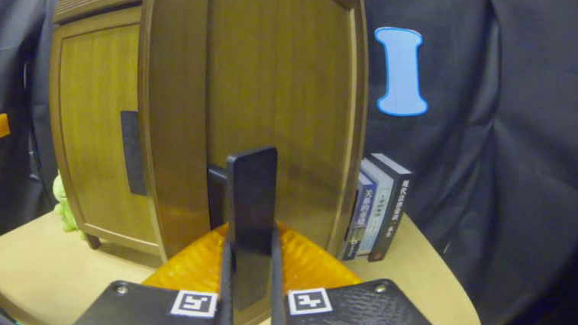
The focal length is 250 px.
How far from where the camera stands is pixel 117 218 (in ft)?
1.276

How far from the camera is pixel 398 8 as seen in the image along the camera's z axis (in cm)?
59.5

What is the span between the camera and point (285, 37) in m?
0.189

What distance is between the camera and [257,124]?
7.39 inches

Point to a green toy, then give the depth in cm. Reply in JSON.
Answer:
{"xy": [63, 204], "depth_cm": 42.3}

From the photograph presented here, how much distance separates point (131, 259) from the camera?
0.458 m

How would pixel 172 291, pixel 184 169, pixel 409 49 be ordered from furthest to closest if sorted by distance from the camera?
pixel 409 49 → pixel 184 169 → pixel 172 291

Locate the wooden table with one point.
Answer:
(44,271)

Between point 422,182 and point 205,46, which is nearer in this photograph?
point 205,46

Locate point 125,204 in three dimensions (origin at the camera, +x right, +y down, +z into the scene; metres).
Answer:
(-0.294, 0.102, 0.375)

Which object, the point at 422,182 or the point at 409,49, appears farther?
the point at 422,182

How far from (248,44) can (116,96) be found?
10.93 inches

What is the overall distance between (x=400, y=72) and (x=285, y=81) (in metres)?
0.602

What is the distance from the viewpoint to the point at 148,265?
45.5 centimetres

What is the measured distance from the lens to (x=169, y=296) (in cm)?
7.1

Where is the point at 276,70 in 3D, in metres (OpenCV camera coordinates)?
(-0.009, -0.087, 0.192)

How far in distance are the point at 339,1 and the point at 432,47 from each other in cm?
59.5

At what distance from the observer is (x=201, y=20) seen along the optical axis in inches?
4.77

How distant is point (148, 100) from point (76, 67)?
351mm
